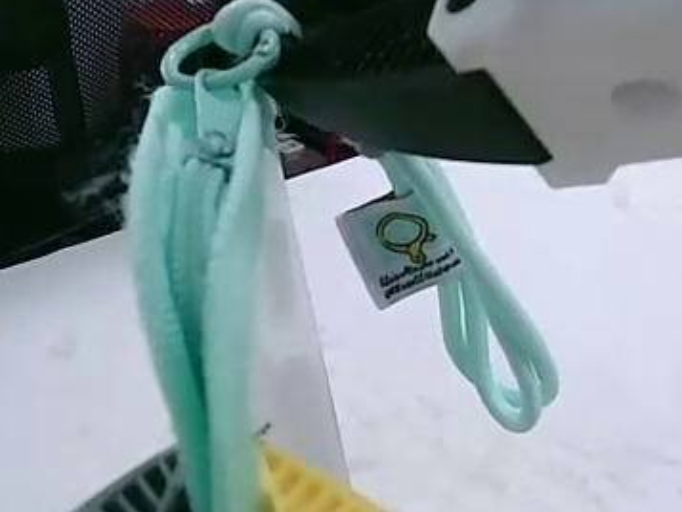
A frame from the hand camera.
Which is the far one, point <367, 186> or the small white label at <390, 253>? point <367, 186>
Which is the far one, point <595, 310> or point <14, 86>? point <14, 86>
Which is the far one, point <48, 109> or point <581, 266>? point <48, 109>
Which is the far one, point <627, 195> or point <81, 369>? point <627, 195>
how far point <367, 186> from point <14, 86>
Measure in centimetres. 24.5 centimeters
